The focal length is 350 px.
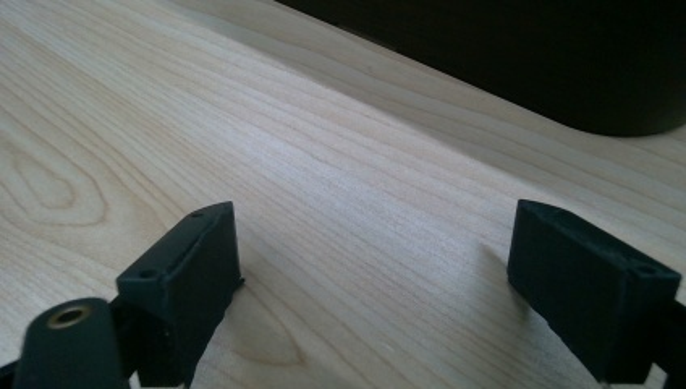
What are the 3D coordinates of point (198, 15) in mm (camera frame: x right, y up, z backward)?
(-66, 83, -160)

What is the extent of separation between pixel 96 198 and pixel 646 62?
0.173m

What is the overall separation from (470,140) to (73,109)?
0.489ft

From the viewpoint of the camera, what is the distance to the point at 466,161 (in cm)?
12.1

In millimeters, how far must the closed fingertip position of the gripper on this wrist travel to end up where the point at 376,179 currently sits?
15

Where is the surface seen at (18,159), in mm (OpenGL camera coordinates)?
(-113, 13, -122)

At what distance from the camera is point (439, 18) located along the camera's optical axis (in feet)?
0.409

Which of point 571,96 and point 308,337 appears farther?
point 571,96

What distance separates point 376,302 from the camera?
0.323ft

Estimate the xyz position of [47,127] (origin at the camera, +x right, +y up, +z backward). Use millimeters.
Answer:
(-109, 25, -129)

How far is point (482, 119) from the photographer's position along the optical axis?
0.130 metres

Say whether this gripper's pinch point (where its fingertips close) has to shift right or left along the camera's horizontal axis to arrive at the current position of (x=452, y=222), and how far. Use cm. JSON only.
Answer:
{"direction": "right", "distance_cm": 2.6}

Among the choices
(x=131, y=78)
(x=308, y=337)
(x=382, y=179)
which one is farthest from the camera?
(x=131, y=78)

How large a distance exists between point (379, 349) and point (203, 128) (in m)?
0.096

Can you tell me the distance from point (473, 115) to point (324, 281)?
0.082m

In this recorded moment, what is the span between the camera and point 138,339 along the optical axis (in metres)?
0.061

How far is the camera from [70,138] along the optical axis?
0.126m

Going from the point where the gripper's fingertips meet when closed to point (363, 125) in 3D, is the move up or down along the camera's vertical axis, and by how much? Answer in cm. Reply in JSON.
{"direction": "up", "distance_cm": 3.4}

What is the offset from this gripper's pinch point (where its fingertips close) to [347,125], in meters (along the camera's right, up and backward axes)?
(-0.007, 0.034, -0.016)

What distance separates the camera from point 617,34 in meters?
0.097

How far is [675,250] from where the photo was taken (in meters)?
0.105

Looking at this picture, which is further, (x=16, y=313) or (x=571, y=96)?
(x=571, y=96)

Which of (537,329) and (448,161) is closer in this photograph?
(537,329)

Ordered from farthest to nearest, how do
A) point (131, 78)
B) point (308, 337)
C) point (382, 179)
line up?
point (131, 78)
point (382, 179)
point (308, 337)

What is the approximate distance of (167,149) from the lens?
12.4cm

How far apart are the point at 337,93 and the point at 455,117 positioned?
0.046 metres

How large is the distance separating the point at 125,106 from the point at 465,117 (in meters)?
0.129
